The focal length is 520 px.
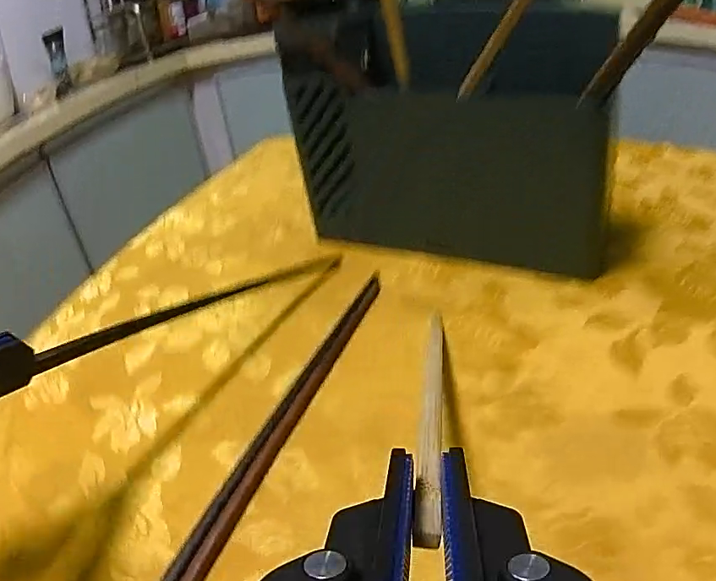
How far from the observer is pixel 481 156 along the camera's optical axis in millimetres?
287

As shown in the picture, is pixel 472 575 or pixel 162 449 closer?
pixel 472 575

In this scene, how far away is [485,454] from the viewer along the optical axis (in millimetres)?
210

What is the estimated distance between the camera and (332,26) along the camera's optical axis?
0.941ft

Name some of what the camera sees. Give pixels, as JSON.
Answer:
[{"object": "pale wooden chopstick", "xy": [434, 377]}]

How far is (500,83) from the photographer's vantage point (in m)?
0.30

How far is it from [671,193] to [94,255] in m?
0.95

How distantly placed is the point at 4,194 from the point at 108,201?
254 millimetres

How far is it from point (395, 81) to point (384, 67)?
1.2 centimetres

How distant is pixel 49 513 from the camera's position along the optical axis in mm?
218

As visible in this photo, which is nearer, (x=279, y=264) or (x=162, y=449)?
(x=162, y=449)

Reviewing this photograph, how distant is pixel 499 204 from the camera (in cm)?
30.0

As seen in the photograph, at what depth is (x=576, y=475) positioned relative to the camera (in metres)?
0.19

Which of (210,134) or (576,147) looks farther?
(210,134)

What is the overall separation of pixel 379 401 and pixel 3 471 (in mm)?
234

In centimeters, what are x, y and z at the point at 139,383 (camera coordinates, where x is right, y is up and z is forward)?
(-13.3, -5.3, 29.3)

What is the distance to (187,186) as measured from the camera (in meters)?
1.19

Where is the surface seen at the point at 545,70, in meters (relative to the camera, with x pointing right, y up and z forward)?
(0.108, 0.135, 0.279)
